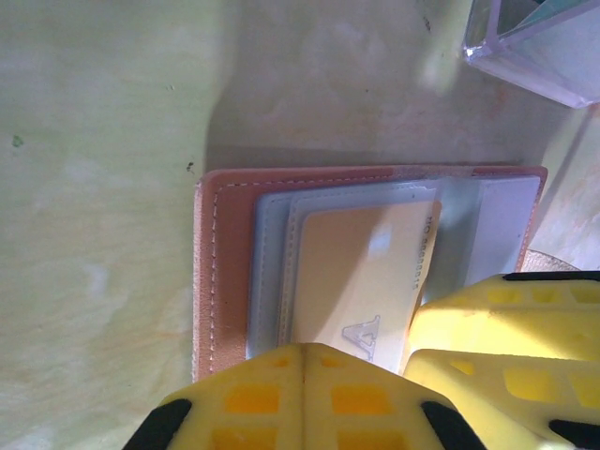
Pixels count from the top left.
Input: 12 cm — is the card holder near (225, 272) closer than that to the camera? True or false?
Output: true
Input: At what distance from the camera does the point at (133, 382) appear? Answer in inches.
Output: 3.2 in, roughly.
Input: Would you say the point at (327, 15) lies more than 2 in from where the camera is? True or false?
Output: true
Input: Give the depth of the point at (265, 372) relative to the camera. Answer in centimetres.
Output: The point at (265, 372) sits about 7.4 cm away.
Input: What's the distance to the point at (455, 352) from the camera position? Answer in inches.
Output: Estimated at 3.9 in.
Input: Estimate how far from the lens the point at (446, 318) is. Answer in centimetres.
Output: It's about 11.9 cm away.
